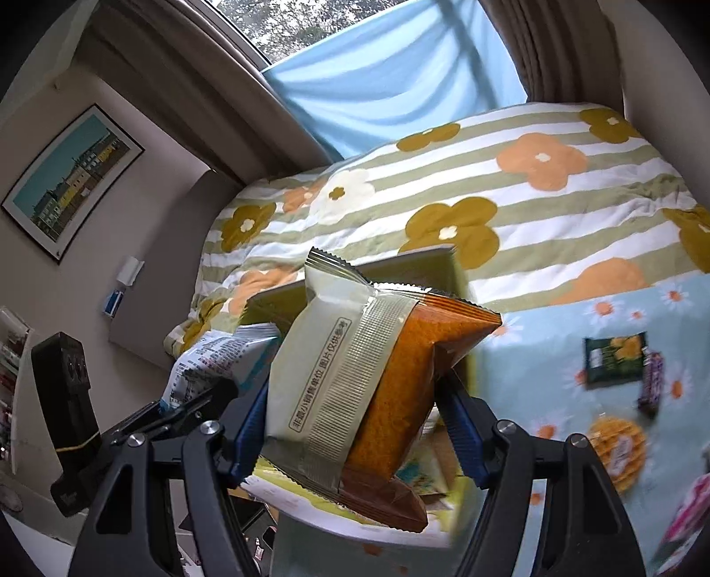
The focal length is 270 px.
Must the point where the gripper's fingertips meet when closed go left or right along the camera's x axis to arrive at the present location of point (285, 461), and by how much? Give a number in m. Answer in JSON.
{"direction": "left", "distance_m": 0.028}

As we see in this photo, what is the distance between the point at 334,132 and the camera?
121.0 centimetres

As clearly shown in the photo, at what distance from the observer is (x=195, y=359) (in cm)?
17.7

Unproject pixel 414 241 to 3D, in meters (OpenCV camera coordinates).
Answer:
(0.156, -0.161, 0.685)

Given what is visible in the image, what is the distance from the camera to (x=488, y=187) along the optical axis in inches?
24.72

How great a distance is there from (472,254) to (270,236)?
0.768 meters

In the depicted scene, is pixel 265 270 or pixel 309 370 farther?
pixel 265 270

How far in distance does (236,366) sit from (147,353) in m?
1.020

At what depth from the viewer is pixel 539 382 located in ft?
0.769

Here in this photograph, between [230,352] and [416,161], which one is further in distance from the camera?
[416,161]

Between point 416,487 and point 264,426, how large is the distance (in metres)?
0.205

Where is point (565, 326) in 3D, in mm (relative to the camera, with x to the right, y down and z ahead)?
(248, 26, 249)

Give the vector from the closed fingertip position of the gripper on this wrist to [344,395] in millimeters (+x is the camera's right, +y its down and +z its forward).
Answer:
(-5, -5, -39)

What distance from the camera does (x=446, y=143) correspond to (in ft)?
2.581

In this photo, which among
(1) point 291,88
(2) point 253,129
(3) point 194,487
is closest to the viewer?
(3) point 194,487

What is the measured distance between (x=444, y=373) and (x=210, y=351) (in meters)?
0.167

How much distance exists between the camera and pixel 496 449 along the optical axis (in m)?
0.068

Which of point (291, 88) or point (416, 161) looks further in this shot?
point (291, 88)

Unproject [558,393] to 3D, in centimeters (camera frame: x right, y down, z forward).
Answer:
(21.6, 9.5, 21.6)

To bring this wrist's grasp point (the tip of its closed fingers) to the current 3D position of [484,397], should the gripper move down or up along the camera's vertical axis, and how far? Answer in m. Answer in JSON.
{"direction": "down", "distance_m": 0.067}

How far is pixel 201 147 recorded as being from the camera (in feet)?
3.670

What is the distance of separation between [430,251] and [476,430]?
190 mm

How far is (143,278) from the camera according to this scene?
0.909 m

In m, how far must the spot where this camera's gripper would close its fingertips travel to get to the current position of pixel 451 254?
0.154

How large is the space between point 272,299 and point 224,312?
1.922 ft

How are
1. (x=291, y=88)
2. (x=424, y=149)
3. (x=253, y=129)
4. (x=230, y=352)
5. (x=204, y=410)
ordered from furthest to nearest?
(x=253, y=129)
(x=291, y=88)
(x=424, y=149)
(x=230, y=352)
(x=204, y=410)

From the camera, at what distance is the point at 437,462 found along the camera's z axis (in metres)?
0.242
